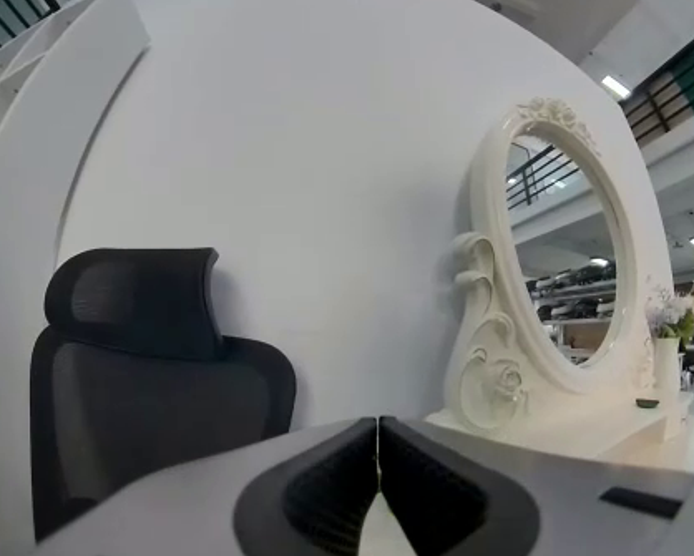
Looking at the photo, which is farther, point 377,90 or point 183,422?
point 377,90

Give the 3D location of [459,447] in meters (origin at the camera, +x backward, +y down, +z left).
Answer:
(-0.070, 0.059, -0.038)

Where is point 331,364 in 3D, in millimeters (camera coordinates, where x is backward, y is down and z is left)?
(-410, 146, 28)

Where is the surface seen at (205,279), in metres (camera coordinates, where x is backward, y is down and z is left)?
(-0.304, 0.000, 0.182)

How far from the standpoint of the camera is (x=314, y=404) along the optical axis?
1.293 ft

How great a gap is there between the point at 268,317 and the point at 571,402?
59.3 centimetres

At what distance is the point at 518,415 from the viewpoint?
12.68 inches

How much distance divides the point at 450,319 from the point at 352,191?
0.307 meters

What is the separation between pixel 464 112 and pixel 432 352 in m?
0.589

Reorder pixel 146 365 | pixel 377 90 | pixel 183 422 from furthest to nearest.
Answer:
pixel 377 90
pixel 146 365
pixel 183 422

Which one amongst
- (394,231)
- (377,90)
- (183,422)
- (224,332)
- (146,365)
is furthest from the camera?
(377,90)

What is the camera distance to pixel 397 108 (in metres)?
0.522

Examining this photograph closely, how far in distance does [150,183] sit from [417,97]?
2.100 ft

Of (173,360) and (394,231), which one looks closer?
(173,360)

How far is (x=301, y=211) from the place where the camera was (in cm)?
46.1

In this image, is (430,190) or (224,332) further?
(430,190)

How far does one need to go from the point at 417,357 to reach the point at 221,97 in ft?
2.378

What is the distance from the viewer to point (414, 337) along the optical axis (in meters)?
0.426

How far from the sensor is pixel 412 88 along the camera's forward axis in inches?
21.23

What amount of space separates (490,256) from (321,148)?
38.6 centimetres

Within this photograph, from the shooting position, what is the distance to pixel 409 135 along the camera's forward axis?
0.509m

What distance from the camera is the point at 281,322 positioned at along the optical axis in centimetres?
42.1

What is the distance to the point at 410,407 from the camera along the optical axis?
398 mm
